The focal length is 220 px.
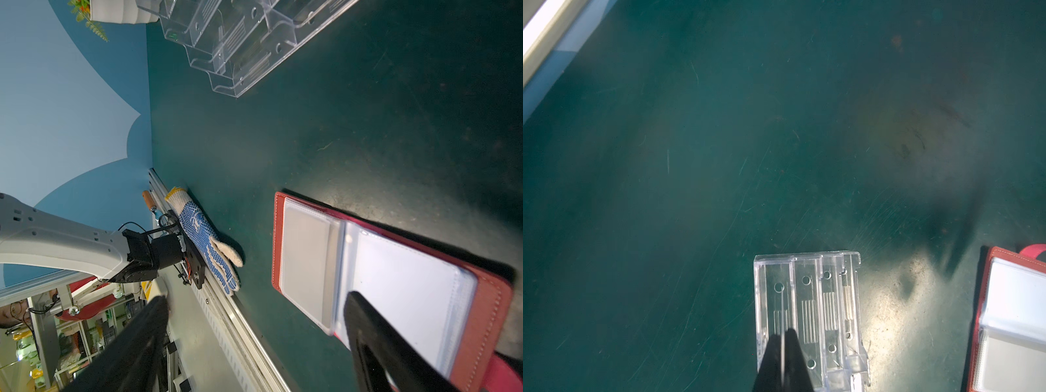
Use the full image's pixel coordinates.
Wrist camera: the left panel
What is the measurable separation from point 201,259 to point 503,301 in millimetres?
391

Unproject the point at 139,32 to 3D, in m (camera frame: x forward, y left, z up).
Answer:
(0.485, 0.291, 0.362)

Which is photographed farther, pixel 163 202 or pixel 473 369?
pixel 163 202

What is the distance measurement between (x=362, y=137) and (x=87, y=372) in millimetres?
172

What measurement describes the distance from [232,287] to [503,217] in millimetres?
285

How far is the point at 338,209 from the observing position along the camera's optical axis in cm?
17.8

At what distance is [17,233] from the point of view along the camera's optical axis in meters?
0.237

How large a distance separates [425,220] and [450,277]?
2.9 cm

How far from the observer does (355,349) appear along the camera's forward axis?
3.46 inches

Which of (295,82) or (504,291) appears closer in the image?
(504,291)

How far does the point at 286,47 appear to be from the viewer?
0.188 metres

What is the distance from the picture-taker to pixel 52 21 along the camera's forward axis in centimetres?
40.6

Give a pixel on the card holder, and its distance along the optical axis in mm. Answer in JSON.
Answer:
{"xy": [390, 271], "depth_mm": 148}

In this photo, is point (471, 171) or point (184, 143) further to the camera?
point (184, 143)

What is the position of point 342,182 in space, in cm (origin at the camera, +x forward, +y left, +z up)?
(17.1, -6.0, 1.0)

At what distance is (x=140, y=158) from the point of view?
627 mm

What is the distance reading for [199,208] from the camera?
0.393 m

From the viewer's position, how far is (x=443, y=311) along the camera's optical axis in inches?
5.17
